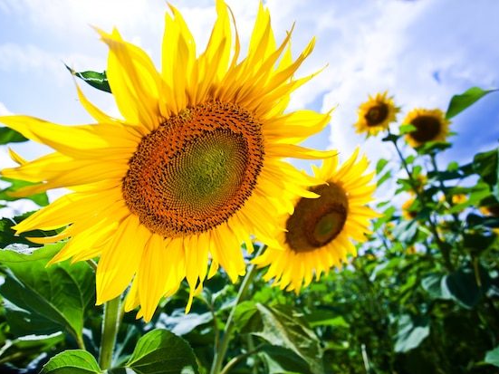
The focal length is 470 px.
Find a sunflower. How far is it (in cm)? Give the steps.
Position in the image: (322, 225)
Endpoints: (277, 283), (368, 162)
Size in pixels = sqrt((368 - 277)^2 + (283 - 162)^2) = 151 px
Physical size: about 23.4 cm
Depth = focal length * physical size / size in pixels = 470 * 23.4 / 151 = 72.8 cm
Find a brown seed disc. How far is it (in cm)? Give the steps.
Position in the image: (195, 170)
Endpoints: (140, 217), (254, 119)
Size in pixels = sqrt((254 - 140)^2 + (217 - 119)^2) = 150 px
Physical size: about 15.5 cm
Depth = focal length * physical size / size in pixels = 470 * 15.5 / 150 = 48.6 cm
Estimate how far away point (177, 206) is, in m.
0.49
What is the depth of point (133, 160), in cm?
44.1
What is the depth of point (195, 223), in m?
0.52
